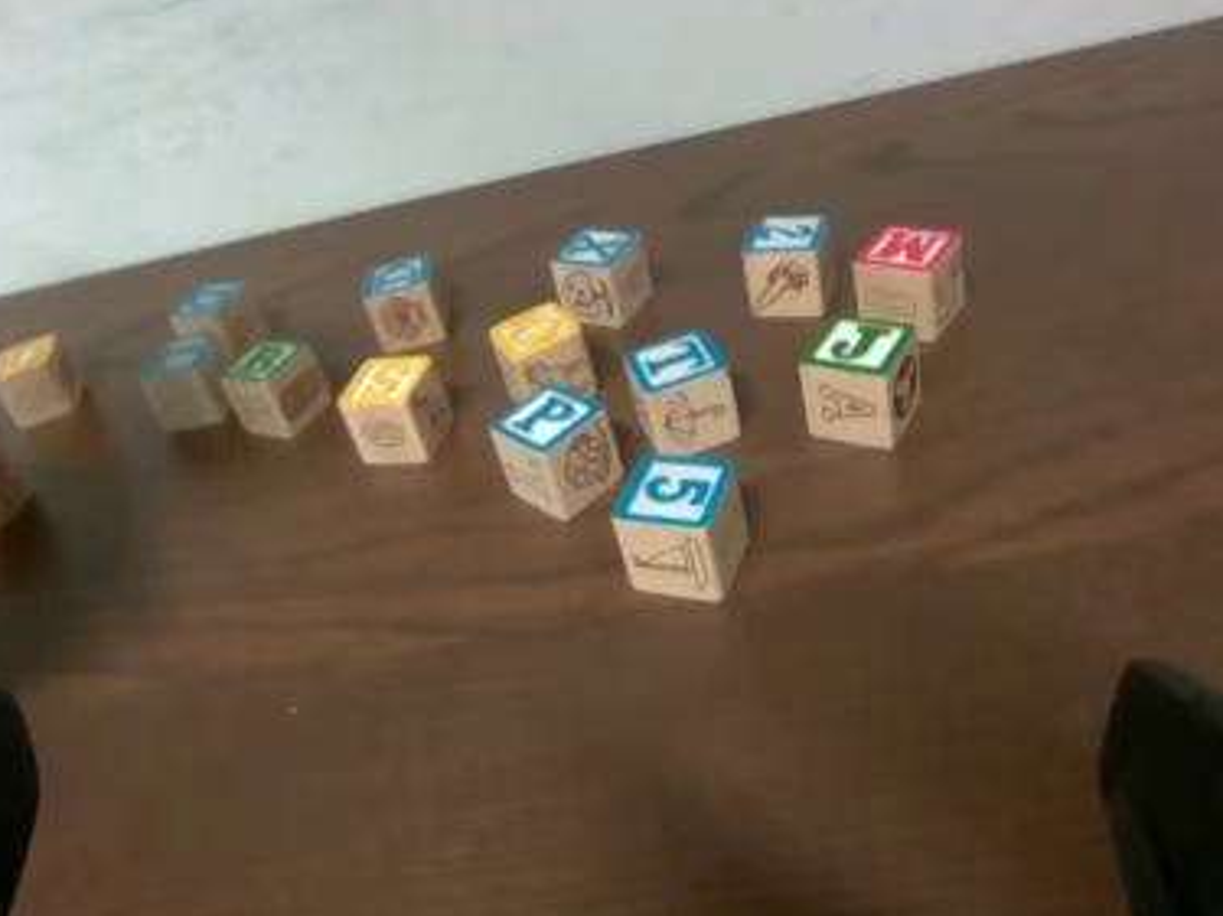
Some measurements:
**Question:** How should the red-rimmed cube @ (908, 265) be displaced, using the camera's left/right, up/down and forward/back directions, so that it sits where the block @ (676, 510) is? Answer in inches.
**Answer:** left: 3.6 inches; down: 3.1 inches; back: 2.9 inches

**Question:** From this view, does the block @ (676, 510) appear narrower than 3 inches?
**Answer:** yes

